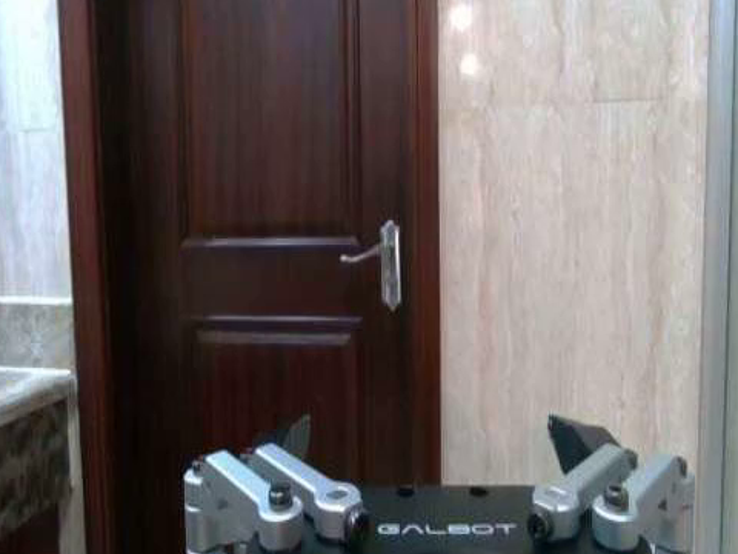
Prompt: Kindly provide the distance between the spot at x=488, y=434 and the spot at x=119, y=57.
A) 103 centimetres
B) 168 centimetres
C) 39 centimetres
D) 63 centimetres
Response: A

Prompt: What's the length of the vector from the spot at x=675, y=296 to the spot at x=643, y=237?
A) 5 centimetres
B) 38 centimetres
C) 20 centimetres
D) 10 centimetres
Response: D

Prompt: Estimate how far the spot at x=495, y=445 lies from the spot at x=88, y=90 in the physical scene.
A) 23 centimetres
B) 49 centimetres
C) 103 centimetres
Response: C

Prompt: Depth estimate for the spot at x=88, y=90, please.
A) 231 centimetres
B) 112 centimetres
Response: B

